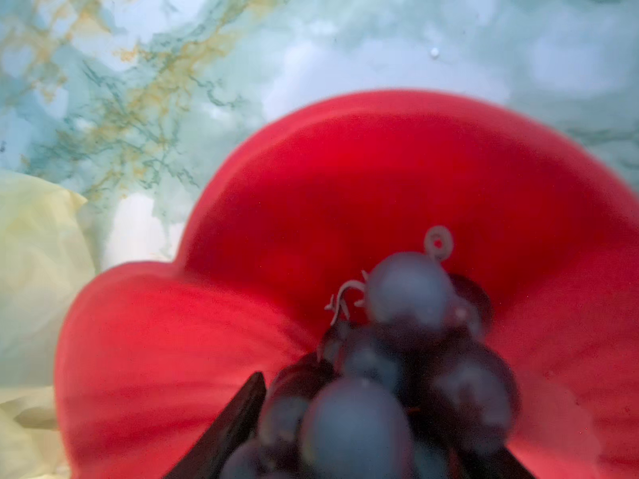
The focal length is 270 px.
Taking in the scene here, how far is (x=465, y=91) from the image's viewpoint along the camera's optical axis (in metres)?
0.08

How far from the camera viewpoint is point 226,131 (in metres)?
0.12

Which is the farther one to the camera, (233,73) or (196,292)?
(233,73)

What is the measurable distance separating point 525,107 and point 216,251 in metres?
0.10

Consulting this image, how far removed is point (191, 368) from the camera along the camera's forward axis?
102 millimetres

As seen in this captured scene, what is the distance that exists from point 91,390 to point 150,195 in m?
0.08

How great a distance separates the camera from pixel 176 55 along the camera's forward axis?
122 millimetres

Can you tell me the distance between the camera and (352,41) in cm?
9.2

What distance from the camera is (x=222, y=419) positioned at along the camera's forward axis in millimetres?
74

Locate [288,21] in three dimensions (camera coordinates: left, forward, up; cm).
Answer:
(1.1, 10.0, 7.7)

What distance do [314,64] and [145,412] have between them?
0.13 meters

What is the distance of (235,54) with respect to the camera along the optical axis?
0.362 feet

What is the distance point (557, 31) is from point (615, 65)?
0.70 inches

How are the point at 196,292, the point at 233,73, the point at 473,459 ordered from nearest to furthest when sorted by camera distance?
the point at 473,459, the point at 196,292, the point at 233,73

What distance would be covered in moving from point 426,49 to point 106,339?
13.1 cm

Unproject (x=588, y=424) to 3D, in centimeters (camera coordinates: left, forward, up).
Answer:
(-8.3, 7.5, -5.4)

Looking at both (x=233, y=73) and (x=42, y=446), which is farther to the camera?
(x=42, y=446)

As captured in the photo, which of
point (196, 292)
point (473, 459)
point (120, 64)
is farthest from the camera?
point (120, 64)

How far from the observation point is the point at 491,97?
3.03 inches

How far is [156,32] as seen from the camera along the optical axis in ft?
0.41

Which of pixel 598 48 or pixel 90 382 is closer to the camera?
pixel 598 48

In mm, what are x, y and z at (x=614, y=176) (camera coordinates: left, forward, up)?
(-84, 67, 17)

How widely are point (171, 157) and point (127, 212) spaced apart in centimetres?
4.0
